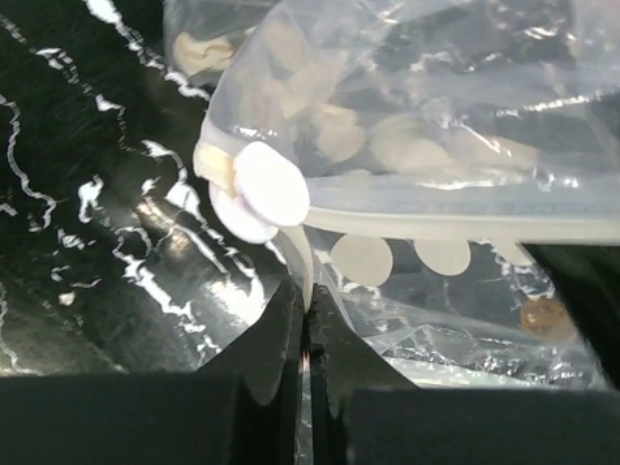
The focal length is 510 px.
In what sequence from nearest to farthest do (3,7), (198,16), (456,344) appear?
(3,7) < (198,16) < (456,344)

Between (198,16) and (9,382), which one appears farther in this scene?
(198,16)

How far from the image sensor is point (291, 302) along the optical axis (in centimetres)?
11.9

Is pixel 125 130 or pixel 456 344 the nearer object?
pixel 125 130

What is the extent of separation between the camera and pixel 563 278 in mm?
135

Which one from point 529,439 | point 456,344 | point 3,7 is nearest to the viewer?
point 529,439

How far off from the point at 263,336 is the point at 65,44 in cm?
22.6

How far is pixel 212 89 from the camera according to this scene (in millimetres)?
286

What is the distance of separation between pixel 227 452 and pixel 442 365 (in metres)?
0.341

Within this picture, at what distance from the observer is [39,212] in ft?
0.837

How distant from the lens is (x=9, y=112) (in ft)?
0.811

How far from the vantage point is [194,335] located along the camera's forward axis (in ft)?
0.953

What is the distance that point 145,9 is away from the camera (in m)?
0.269

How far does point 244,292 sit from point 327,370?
0.223 meters

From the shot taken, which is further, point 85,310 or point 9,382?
point 85,310

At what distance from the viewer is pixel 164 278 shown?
28.2 centimetres

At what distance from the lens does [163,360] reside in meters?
0.284

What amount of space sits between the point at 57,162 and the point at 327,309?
0.660 ft

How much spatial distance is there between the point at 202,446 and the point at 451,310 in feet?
1.124

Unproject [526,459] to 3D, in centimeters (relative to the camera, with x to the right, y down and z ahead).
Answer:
(1.3, 1.4, 3.0)

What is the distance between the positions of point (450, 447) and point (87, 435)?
0.022 meters

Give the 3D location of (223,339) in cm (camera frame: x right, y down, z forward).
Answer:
(-5.1, 6.2, 29.8)

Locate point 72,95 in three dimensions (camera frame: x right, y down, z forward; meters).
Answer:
(-0.121, -0.070, 0.258)
